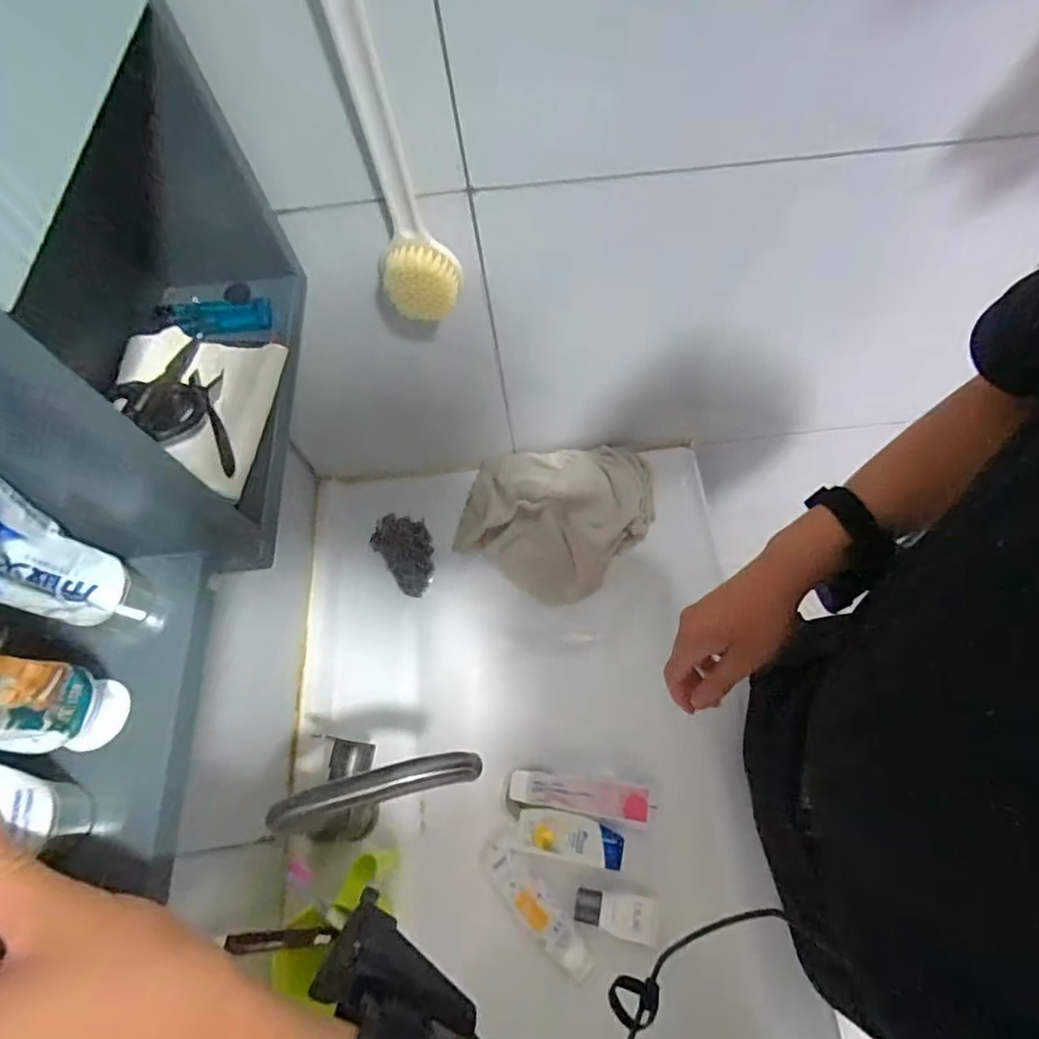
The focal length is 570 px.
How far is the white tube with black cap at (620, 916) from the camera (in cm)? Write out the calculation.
Opposite edges: (573, 907), (657, 923)
Real size ≈ 9.6 cm
Size in the image = √((657 - 573)² + (923 - 907)²) = 86 px
Distance from the camera = focal length · real size / size in the image = 570 · 9.6 / 86 = 63.6 cm
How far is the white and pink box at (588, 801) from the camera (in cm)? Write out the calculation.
Opposite edges: (506, 786), (654, 809)
Real size ≈ 18.3 cm
Size in the image = √((654 - 506)² + (809 - 786)²) = 150 px
Distance from the camera = focal length · real size / size in the image = 570 · 18.3 / 150 = 69.5 cm
